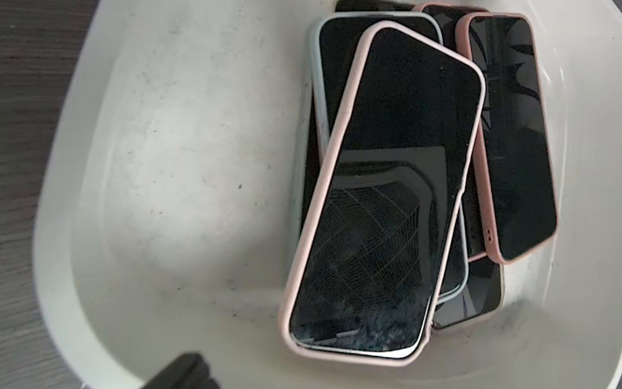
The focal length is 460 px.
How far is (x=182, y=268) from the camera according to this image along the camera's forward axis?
23.6 cm

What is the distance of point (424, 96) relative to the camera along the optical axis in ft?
0.724

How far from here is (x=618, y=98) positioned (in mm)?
303

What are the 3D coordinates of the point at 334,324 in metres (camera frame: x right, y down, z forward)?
(0.013, 0.053, 0.213)

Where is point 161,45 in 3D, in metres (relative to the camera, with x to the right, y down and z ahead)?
(-0.067, -0.066, 0.226)

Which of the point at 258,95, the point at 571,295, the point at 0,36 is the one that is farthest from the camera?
the point at 571,295

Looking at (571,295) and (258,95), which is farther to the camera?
(571,295)

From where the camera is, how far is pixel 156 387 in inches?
3.90

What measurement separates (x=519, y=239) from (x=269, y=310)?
14.9cm

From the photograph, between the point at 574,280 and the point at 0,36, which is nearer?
the point at 0,36

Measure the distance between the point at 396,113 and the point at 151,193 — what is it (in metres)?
0.117

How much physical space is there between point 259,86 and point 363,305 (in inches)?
4.67

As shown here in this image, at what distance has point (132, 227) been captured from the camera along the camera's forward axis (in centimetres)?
22.7

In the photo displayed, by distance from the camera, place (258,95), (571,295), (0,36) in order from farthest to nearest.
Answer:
(571,295) → (258,95) → (0,36)

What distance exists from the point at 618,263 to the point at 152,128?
11.87 inches

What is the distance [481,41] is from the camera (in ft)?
0.805

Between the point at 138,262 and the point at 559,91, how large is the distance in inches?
12.68

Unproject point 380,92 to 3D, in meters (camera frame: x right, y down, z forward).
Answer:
(0.034, -0.046, 0.211)

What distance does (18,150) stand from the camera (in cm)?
21.1

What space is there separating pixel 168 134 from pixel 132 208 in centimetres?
3.4

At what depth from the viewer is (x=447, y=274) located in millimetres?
250

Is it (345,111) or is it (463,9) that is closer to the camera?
(345,111)

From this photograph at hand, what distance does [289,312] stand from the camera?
0.207 meters
